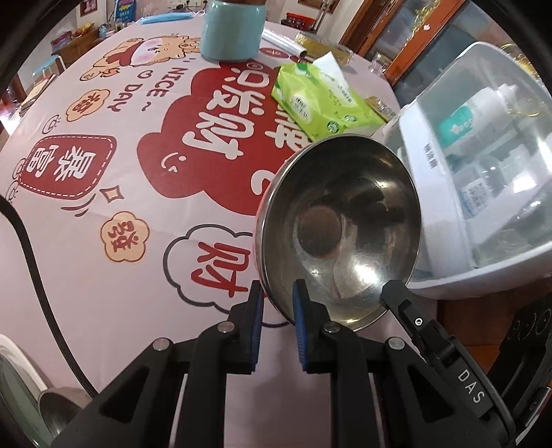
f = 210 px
Query: Which has the larger distance to the camera, the stainless steel bowl at (x=345, y=224) or the green tissue pack at (x=324, y=100)?
Result: The green tissue pack.
Query: Tell me the distance between the camera and the pink printed tablecloth at (x=120, y=258).
Result: Roughly 15.7 cm.
Query: Can you see whether the spot at (x=417, y=135) or the spot at (x=304, y=127) is farther from the camera?
Result: The spot at (x=304, y=127).
Query: From the camera, how far is the spot at (x=323, y=400)?
Result: Roughly 16.3 cm.
Query: Can you see whether the spot at (x=284, y=308) or the spot at (x=430, y=294) is farther from the camera?
Result: The spot at (x=430, y=294).
Query: Please report the distance between the lens and the spot at (x=364, y=265).
Result: Roughly 15.6 cm.
Query: How far is the spot at (x=237, y=283) from me, looking through this camera?
Result: Roughly 18.1 cm.
Query: What's the distance between the stainless steel bowl at (x=345, y=224) and the green tissue pack at (x=324, y=100)?
Result: Roughly 16.0 cm.
